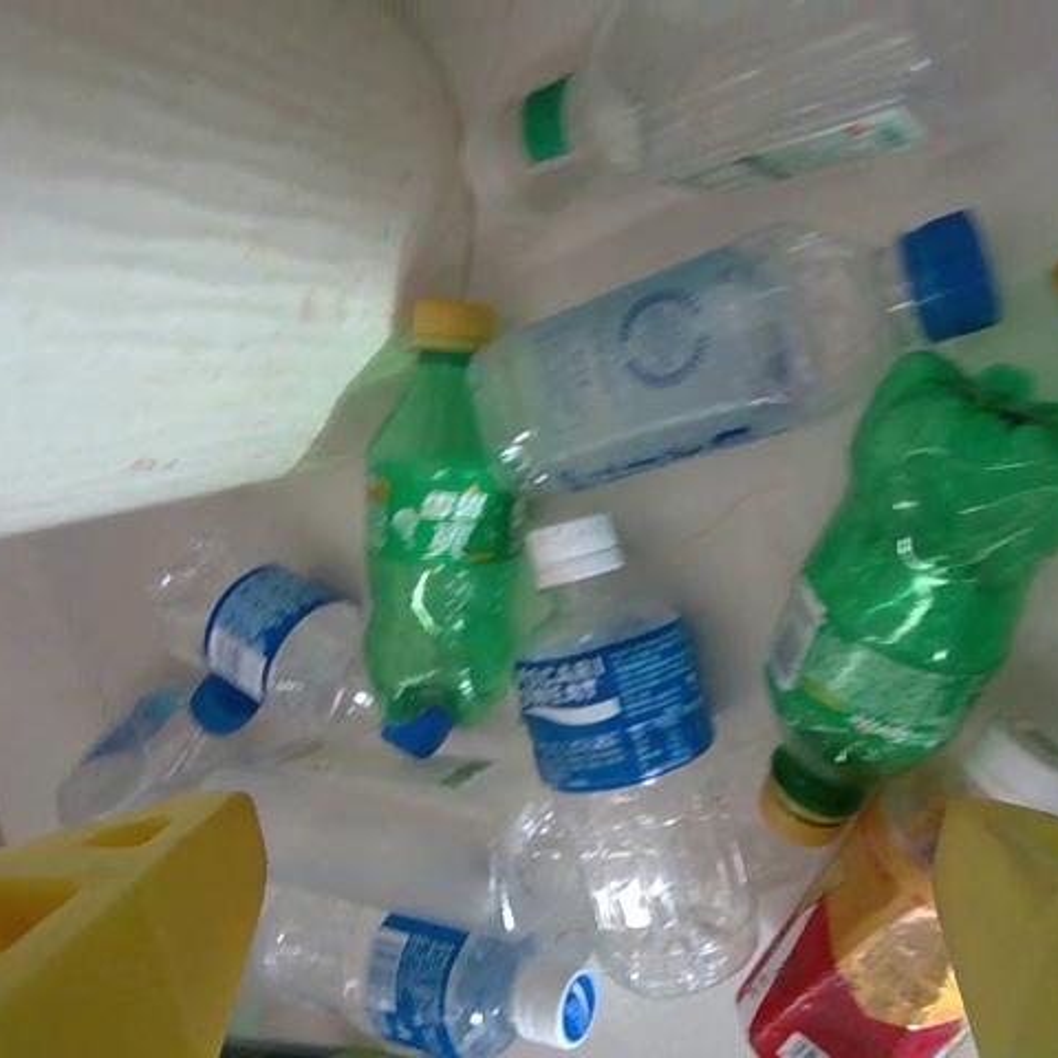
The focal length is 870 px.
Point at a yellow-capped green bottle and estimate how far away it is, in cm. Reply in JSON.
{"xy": [439, 563], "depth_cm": 31.4}
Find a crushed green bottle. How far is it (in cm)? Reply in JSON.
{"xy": [924, 552], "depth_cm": 21.8}
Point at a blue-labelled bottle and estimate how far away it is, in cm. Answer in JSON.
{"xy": [616, 739], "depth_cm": 27.8}
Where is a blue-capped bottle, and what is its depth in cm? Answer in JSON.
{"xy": [715, 364], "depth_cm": 24.5}
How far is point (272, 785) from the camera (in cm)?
40.7
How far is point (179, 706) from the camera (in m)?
0.442
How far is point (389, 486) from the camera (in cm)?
31.2
